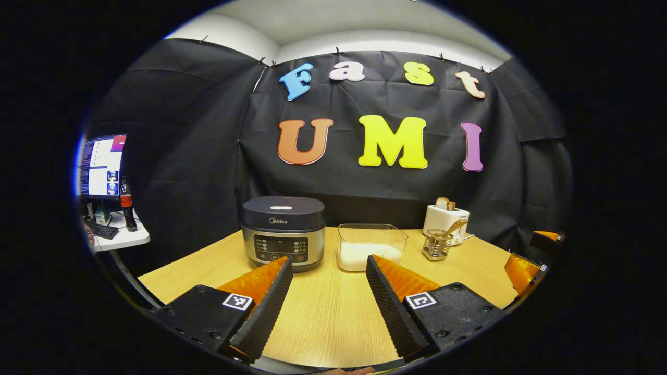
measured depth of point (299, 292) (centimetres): 26.1
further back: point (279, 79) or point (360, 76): point (279, 79)
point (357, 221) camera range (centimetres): 78.6
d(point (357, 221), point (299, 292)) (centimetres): 56.0
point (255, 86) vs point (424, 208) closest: point (424, 208)
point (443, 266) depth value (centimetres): 33.9
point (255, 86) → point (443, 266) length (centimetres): 151.8
